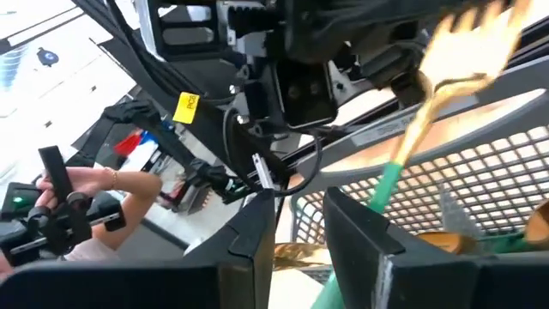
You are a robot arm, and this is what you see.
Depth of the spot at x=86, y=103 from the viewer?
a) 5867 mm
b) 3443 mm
b) 3443 mm
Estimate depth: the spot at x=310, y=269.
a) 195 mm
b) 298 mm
b) 298 mm
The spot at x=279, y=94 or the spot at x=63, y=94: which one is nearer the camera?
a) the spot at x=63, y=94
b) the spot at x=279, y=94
b) the spot at x=279, y=94
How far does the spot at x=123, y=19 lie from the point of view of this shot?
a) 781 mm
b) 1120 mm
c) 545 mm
c) 545 mm
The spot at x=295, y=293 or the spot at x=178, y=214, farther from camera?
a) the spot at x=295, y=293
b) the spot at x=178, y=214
b) the spot at x=178, y=214
